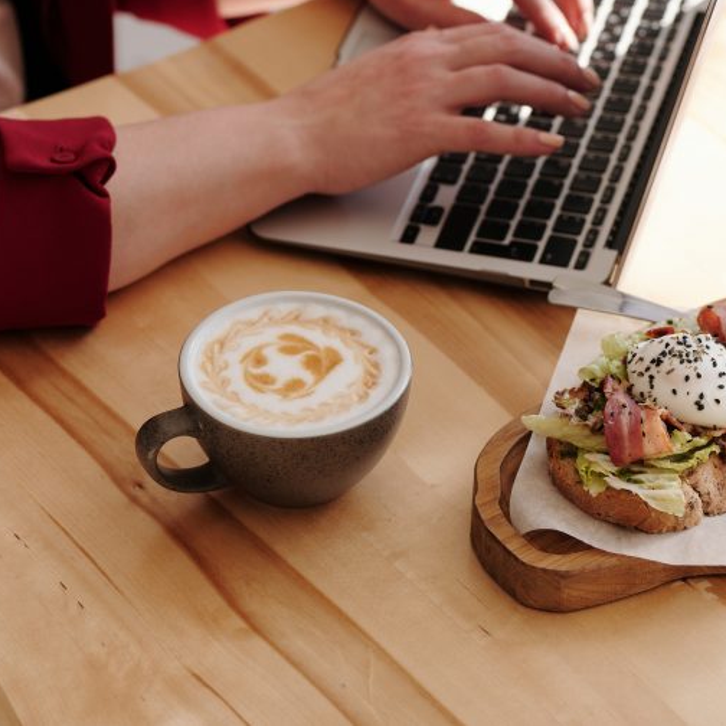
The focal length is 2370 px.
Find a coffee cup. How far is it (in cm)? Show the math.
Position in the image: (285, 398)
Edge pixels: (140, 457), (409, 350)
Apparent span = sqrt((409 - 140)^2 + (457 - 350)^2) = 289 px
Actual span ≈ 12.2 cm
Depth = focal length * actual span / apparent span = 2370 * 12.2 / 289 = 100.0 cm
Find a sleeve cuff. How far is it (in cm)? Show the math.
Position in the image: (49, 225)
Edge pixels: (38, 324), (61, 121)
Apparent span = sqrt((61 - 38)^2 + (324 - 121)^2) = 204 px
Actual span ≈ 9.5 cm
Depth = focal length * actual span / apparent span = 2370 * 9.5 / 204 = 110.4 cm
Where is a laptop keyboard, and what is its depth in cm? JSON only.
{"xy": [586, 156], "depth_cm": 119.1}
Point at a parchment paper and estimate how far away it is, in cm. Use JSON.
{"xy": [687, 546], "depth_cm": 97.6}
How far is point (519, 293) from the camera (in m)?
1.125
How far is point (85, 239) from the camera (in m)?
1.097
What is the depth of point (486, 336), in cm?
110.1
